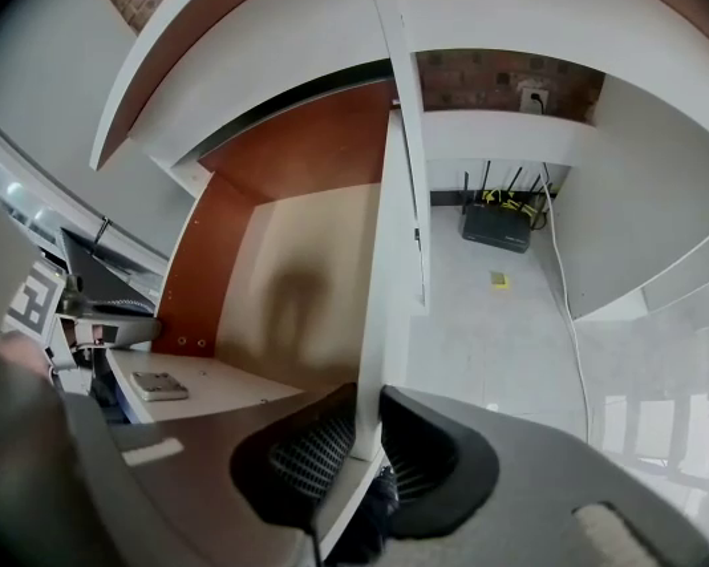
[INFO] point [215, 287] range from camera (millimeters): 277
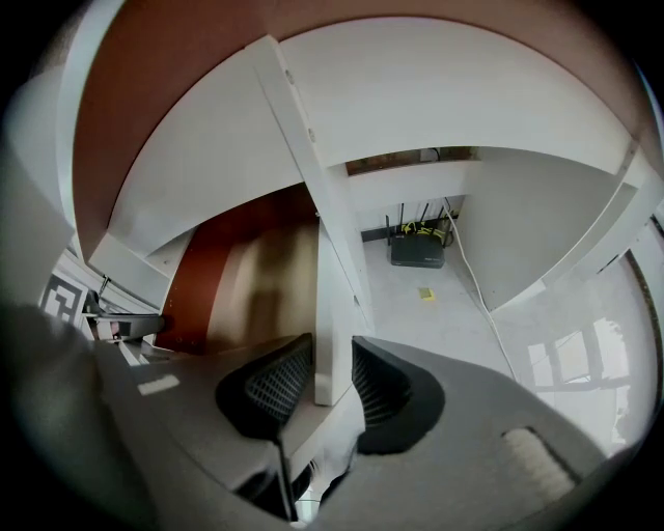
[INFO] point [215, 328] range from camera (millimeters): 239
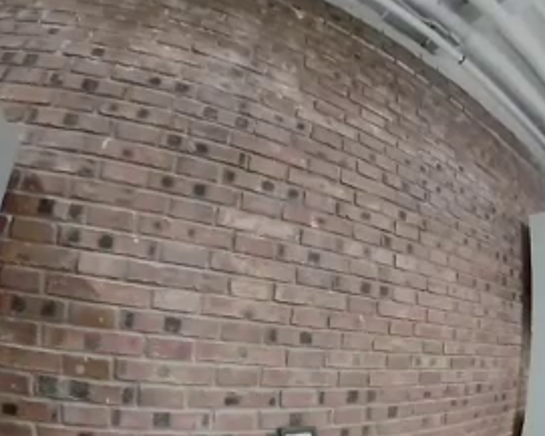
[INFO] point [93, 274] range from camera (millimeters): 636
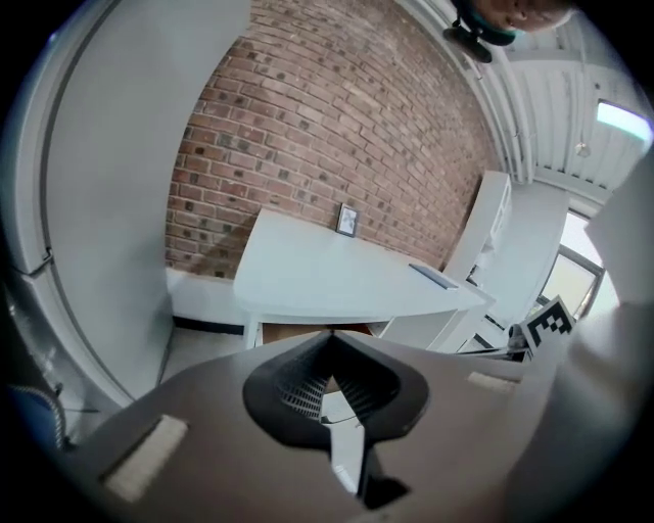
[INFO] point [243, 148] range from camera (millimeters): 473
